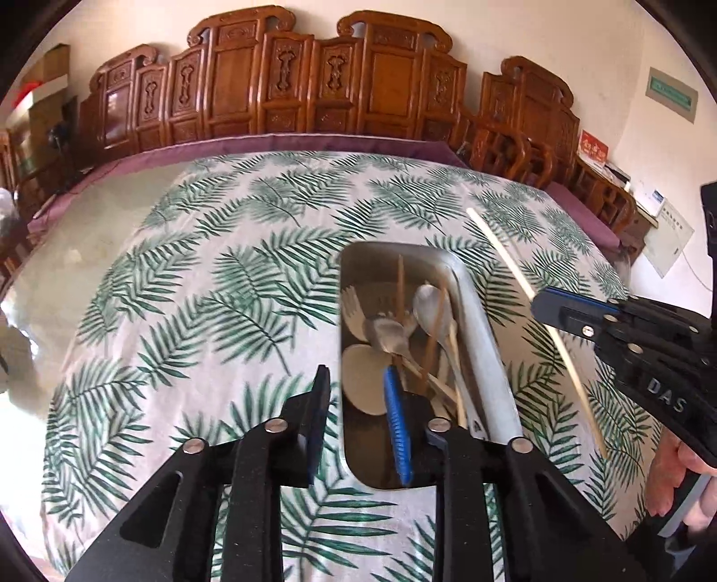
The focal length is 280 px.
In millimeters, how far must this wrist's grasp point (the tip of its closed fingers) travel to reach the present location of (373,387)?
69

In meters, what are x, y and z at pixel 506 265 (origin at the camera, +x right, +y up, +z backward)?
(0.216, 0.058, -0.358)

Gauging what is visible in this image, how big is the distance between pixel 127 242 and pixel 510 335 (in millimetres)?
540

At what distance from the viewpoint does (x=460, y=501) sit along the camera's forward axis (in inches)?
1.98

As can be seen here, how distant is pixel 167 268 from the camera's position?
0.910 ft

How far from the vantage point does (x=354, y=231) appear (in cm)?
35.9

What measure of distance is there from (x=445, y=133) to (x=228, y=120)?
1.01m

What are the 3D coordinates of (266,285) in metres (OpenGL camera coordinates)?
(-0.097, 0.020, -0.280)

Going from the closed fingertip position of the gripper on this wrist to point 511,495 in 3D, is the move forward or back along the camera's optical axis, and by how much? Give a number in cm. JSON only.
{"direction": "back", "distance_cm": 7.8}

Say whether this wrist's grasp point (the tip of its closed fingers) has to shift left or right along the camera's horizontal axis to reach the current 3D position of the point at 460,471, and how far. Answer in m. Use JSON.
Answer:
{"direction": "right", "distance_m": 0.027}

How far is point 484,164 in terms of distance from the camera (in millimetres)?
866

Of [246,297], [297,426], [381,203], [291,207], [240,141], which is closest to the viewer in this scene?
[297,426]

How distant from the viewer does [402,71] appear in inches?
34.78

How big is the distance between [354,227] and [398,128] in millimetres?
991

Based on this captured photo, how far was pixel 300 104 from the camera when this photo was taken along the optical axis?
0.95 meters

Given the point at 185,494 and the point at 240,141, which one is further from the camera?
the point at 240,141

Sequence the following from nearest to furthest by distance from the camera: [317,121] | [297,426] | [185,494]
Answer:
[185,494] → [297,426] → [317,121]

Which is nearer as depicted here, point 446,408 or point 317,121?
point 446,408

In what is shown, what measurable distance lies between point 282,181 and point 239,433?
408 millimetres

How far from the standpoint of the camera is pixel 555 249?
1.391 feet

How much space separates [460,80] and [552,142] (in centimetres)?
64.9

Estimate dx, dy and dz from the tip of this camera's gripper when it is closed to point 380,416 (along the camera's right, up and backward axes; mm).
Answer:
(16, -45, -53)

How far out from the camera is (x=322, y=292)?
11.13 inches

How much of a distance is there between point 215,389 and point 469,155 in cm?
118.3

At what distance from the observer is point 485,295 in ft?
1.02

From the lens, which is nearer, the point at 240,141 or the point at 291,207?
the point at 291,207

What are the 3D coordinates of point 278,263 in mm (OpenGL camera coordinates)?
(-90, 47, -303)
